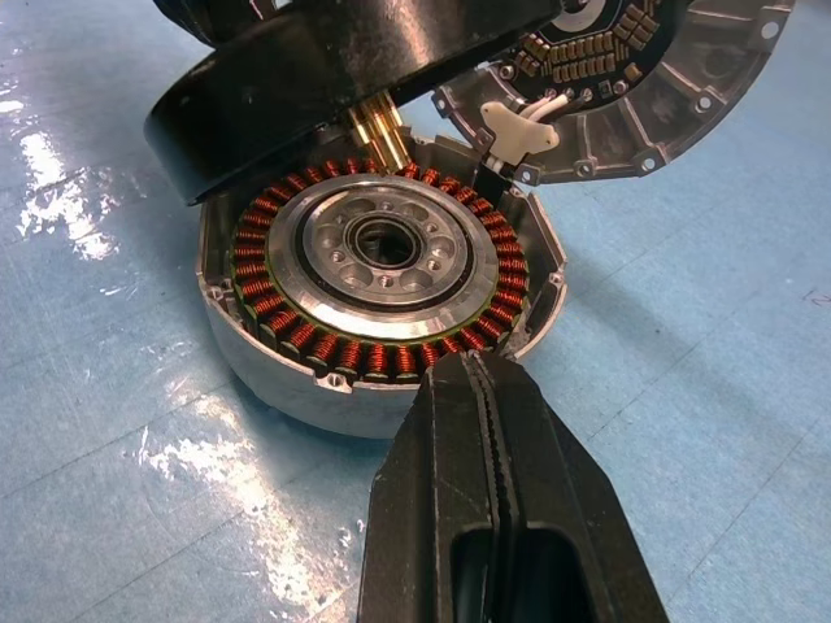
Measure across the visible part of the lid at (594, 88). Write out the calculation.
Actual span ≈ 8.4 cm
Opposite edges: (435, 103), (757, 74)
Span in the image = √((757 - 435)² + (103 - 74)²) = 323 px
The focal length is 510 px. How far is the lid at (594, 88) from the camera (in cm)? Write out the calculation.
Distance from the camera = focal length × actual span / span in the image = 510 × 8.4 / 323 = 13.3 cm
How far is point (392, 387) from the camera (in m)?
0.102
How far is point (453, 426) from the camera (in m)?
0.072
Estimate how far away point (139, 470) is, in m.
0.123
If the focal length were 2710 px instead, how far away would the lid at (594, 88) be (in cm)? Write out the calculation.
Distance from the camera = focal length × actual span / span in the image = 2710 × 8.4 / 323 = 70.5 cm
